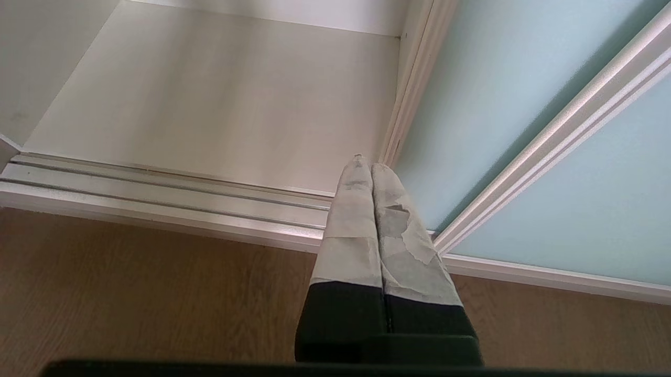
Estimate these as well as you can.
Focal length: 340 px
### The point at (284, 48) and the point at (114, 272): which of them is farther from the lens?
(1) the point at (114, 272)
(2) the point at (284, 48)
2

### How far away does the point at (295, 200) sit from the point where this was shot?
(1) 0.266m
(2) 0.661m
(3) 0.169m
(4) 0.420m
2

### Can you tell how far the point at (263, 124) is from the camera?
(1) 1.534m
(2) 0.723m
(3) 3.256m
2

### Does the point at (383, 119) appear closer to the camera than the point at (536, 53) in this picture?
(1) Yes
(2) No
2

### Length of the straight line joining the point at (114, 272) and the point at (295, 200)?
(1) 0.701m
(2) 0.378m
2

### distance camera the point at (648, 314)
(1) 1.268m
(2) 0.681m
2

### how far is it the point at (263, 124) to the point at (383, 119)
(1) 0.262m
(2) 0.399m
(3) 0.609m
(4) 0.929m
1

